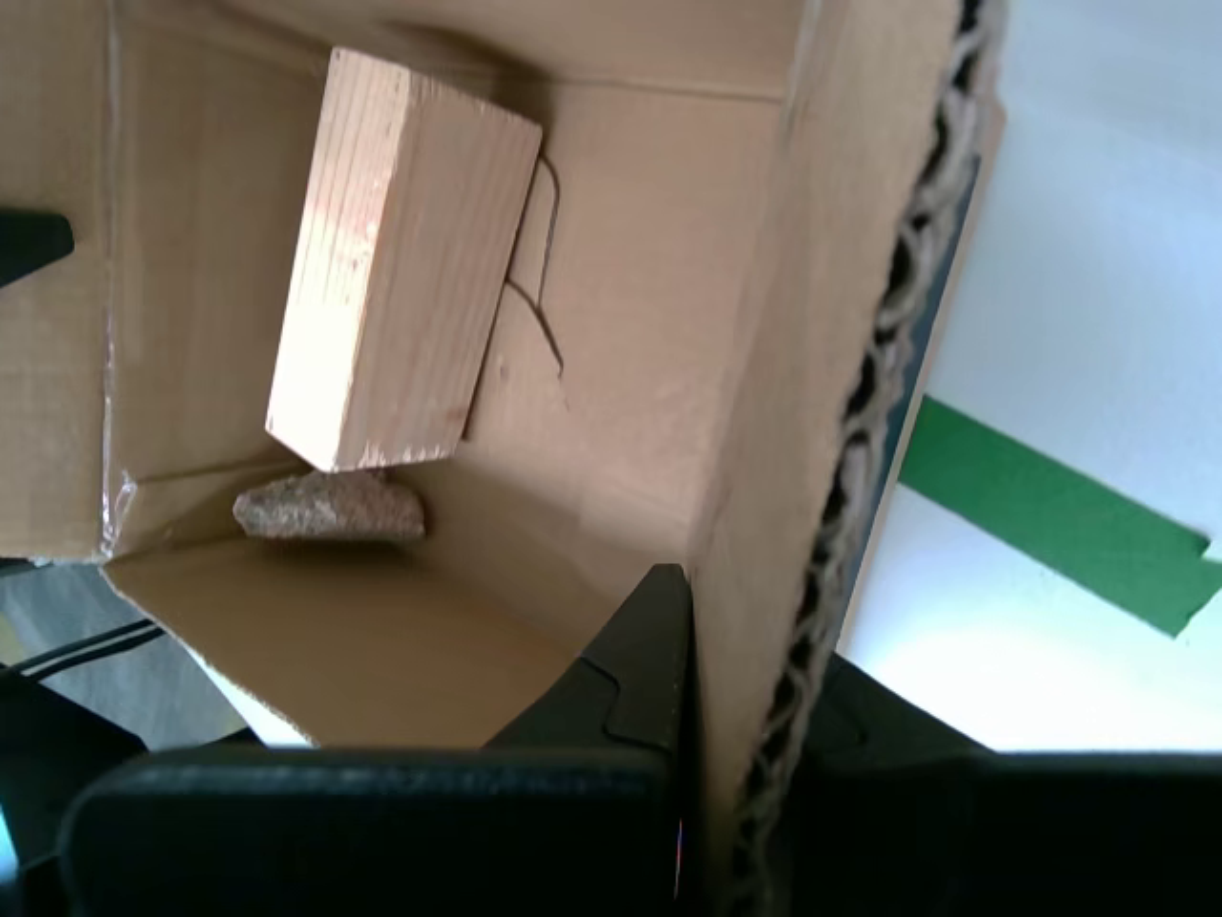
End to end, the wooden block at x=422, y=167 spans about twelve centimetres.
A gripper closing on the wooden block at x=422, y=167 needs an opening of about seven centimetres.
